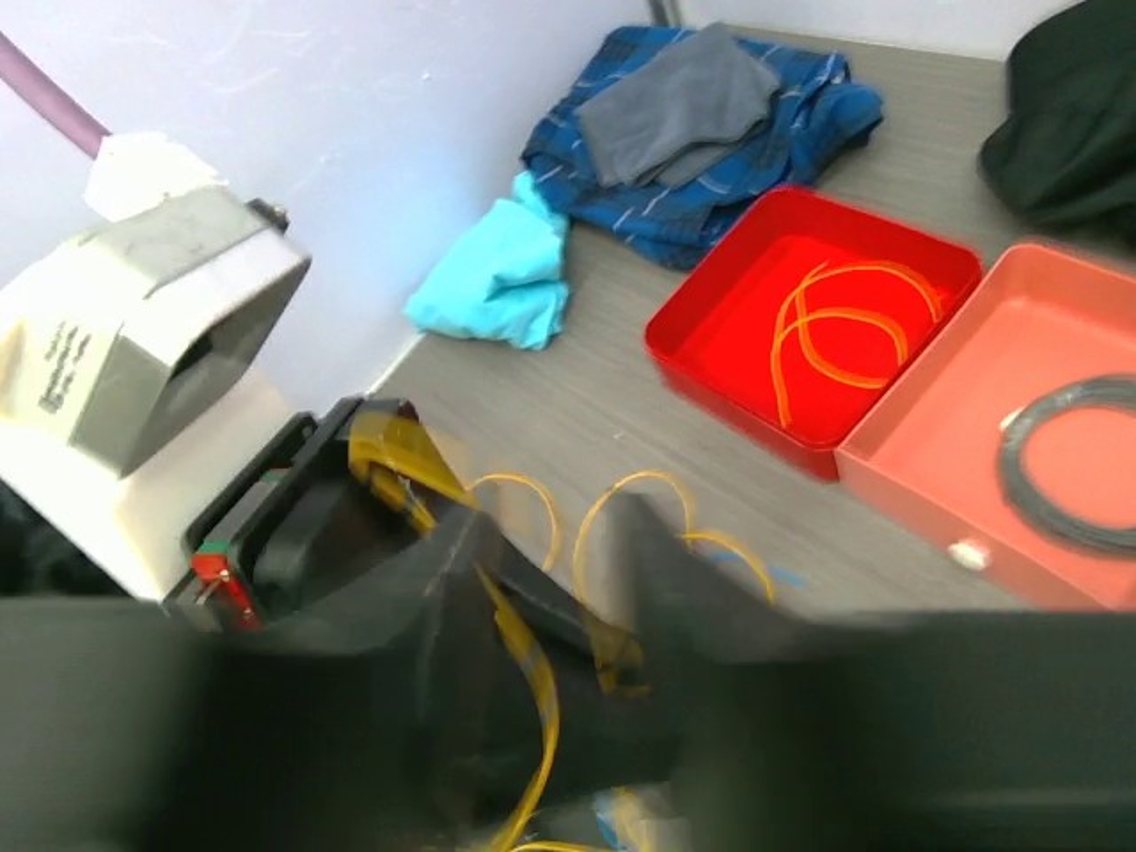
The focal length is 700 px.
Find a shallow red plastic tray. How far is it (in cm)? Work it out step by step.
Location: (712, 336)
Opposite edges: (727, 421), (876, 216)
Span in pixels = √((876 − 727)² + (421 − 216)²) = 253 px
Actual span ≈ 19.4 cm
Depth = focal length × actual span / span in pixels = 700 × 19.4 / 253 = 53.7 cm
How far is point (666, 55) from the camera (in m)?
0.70
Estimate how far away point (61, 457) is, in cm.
13.5
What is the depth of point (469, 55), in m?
0.70
